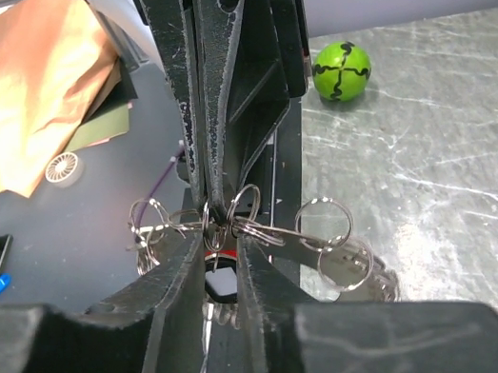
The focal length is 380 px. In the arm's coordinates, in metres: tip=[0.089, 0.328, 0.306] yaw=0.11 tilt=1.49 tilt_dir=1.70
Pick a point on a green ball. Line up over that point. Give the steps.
Green ball: at (341, 68)
Where the gripper would land: (219, 237)
Gap right in the picture ~ 0.094 m
Gap up in the picture ~ 0.355 m
Picture right, in the arm's axes = (cos(yaw), sin(yaw)) = (cos(0.11), sin(0.11)) = (0.994, 0.110)
Picture up, in the arm's axes = (-sin(yaw), cos(yaw)) = (-0.110, 0.994)
Move = gap right * picture right + gap up * picture up = 0.094 * (0.994, 0.110) + 0.355 * (-0.110, 0.994) = (0.054, 0.363) m
Target = tip + move = (0.089, 0.328) + (0.054, 0.363) = (0.143, 0.691) m
Distance to move = sqrt(0.054**2 + 0.363**2) = 0.367 m
Already lined up (within 0.02 m)? 0.367 >= 0.02, so no
